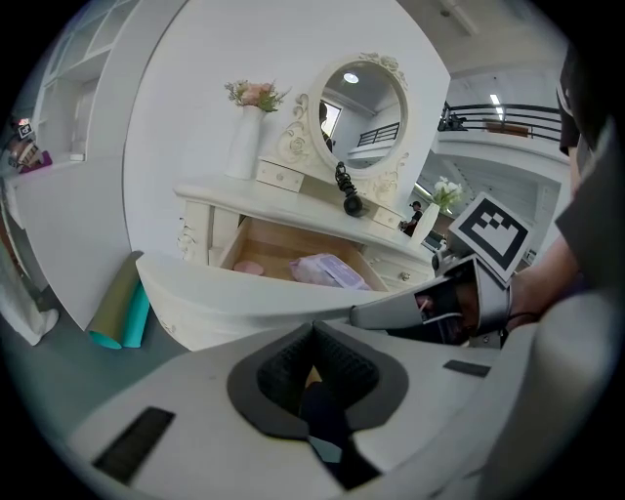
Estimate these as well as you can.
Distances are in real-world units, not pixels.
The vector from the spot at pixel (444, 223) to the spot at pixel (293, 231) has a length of 693.8cm.
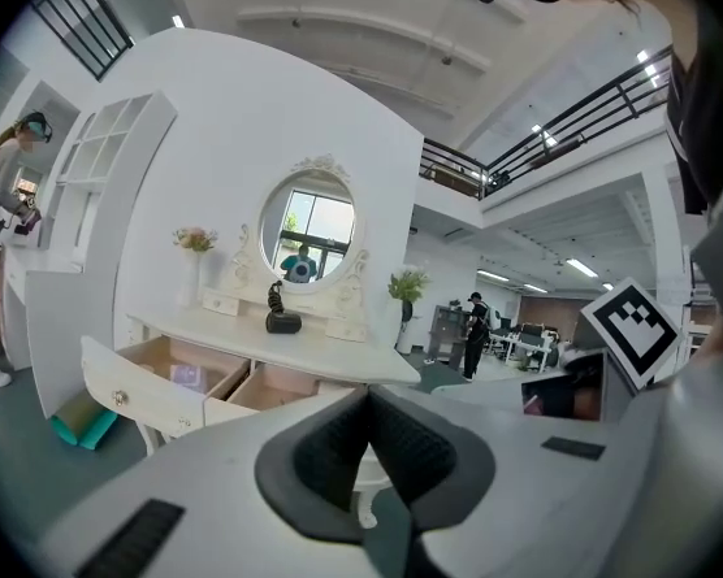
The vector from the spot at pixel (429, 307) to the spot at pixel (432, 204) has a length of 199.8cm.
